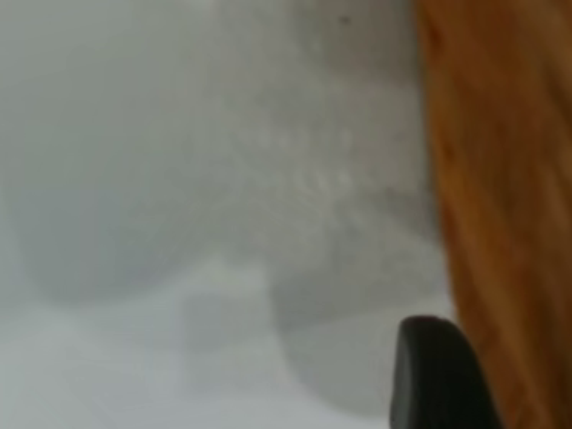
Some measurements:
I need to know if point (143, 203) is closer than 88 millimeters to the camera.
no

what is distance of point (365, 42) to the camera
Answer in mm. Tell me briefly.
Depth: 198 millimeters.

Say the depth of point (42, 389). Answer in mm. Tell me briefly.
Roughly 198 millimeters.

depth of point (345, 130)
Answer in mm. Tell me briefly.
It's 203 millimeters away.

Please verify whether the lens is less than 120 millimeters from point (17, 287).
no

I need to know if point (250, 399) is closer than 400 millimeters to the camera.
yes

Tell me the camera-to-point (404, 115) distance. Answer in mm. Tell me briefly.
The camera is 207 millimeters from point (404, 115).

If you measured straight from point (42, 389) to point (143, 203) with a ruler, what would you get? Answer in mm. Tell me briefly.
About 46 millimeters, straight-line.

